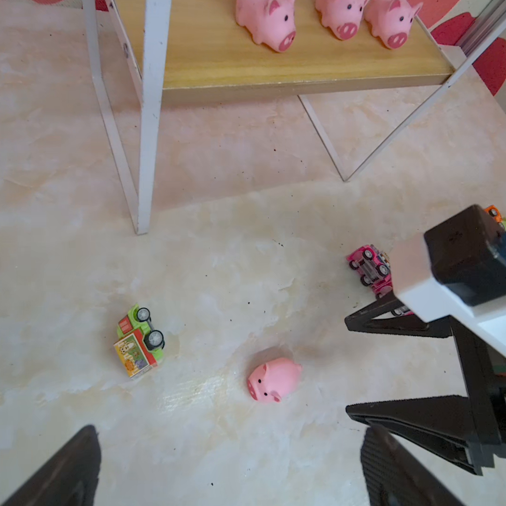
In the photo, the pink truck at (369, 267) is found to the right of the gripper.
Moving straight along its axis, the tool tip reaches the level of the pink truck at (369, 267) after 0.256 m.
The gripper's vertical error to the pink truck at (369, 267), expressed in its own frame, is 0.081 m down.
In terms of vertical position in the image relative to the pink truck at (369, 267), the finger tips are further down.
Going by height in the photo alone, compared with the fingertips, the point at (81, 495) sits lower.
